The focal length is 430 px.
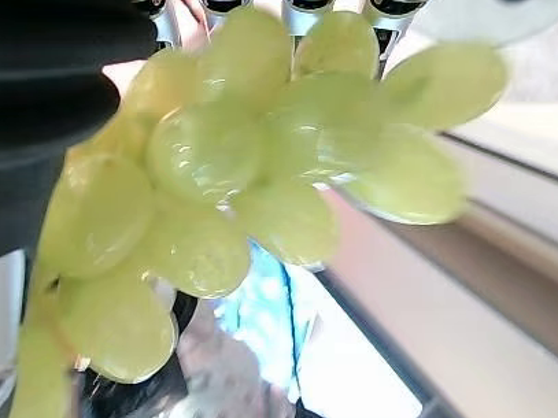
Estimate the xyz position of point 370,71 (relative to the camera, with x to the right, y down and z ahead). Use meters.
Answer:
(0.027, -0.041, 0.129)

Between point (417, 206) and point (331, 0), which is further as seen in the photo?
point (331, 0)

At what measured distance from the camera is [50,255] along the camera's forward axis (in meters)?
0.09

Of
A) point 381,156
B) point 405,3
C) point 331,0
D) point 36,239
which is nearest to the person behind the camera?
point 36,239

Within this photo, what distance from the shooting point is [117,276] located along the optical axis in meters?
0.10

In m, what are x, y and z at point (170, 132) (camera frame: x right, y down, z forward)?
(-0.024, -0.017, 0.094)

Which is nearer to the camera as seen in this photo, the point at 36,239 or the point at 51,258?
the point at 36,239

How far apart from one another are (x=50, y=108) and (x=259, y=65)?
5.9 centimetres

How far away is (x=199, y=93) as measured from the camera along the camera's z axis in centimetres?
10.6

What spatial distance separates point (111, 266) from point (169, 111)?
0.04 m

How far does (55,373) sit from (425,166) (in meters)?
0.09

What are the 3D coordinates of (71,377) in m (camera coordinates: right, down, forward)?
(-0.051, 0.041, 0.106)

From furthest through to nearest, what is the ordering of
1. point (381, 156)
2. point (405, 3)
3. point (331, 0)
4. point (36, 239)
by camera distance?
1. point (331, 0)
2. point (405, 3)
3. point (381, 156)
4. point (36, 239)

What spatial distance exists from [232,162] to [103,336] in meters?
0.05

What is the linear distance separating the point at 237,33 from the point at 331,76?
0.03 m

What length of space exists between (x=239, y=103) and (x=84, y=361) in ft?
0.25

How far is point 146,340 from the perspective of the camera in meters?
0.11

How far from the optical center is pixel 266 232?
108 mm

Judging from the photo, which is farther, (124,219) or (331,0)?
(331,0)

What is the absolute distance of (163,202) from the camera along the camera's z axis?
100 millimetres

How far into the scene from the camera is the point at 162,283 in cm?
12.1

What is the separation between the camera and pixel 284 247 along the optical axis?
0.11 meters

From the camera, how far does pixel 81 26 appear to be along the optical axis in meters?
0.06
